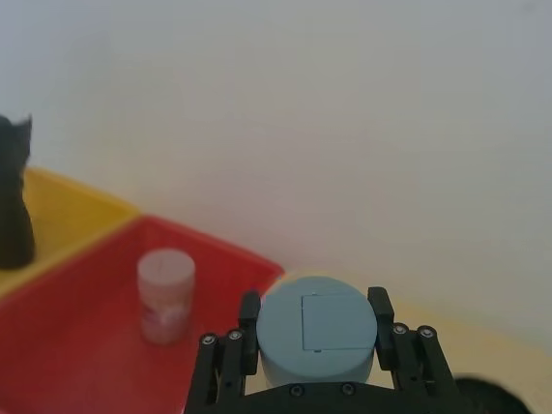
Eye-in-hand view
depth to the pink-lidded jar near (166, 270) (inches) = 13.4
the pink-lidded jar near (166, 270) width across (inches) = 1.7
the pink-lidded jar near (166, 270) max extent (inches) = 3.5
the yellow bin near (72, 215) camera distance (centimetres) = 46.9
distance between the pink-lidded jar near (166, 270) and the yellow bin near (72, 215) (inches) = 8.3
